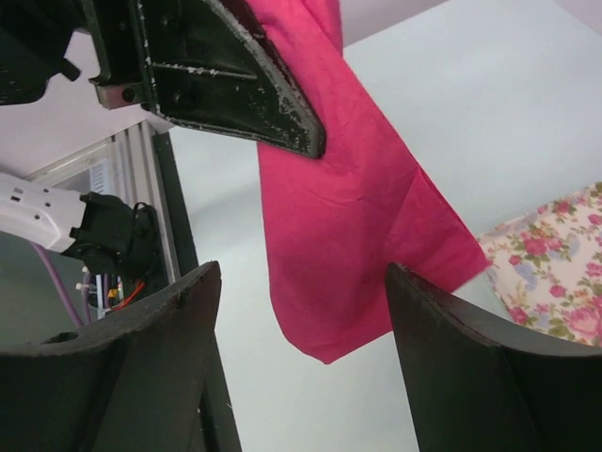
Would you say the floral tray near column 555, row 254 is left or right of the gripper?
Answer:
right
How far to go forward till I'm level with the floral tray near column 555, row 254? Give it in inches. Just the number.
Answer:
6.6
